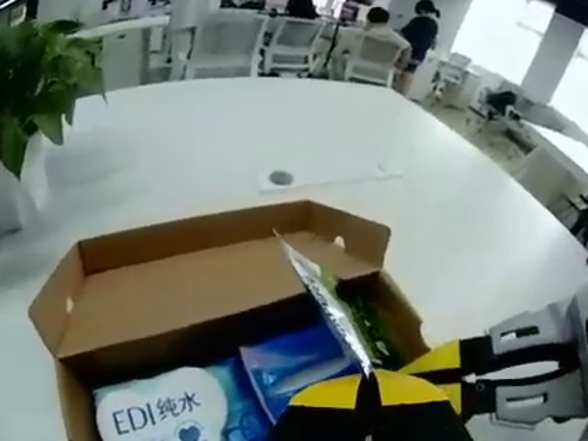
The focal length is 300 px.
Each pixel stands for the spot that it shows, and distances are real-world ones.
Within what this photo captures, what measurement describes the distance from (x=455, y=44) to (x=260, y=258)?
595.3 centimetres

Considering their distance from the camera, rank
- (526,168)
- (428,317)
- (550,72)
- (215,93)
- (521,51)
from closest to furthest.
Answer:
1. (428,317)
2. (215,93)
3. (526,168)
4. (550,72)
5. (521,51)

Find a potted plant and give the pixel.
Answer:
[4, 86]

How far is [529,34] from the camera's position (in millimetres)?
3030

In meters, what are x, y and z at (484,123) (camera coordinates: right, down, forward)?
(2.737, -1.531, 3.614)

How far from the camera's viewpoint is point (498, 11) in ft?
11.073

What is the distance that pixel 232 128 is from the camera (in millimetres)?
607

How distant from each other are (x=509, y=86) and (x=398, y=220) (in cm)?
488.2

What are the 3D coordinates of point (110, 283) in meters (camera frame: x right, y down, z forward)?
(-0.206, 0.062, 0.277)

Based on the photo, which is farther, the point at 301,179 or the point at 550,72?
the point at 550,72

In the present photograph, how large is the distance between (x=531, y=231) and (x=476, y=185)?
17.5 centimetres

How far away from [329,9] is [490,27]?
3.031 meters

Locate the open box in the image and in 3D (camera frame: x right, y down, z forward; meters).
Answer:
(180, 276), at (-0.126, 0.058, 0.306)

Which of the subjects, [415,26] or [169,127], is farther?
[415,26]

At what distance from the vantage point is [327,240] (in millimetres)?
347

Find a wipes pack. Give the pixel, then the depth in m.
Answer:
(166,417), 0.162 m

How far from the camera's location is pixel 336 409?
0.075 meters

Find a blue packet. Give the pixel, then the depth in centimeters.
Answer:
[293, 357], 21.7 centimeters

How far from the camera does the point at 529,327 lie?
13.4 centimetres

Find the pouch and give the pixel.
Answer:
(328, 305)

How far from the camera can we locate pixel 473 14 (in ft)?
12.530

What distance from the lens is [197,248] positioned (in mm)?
341
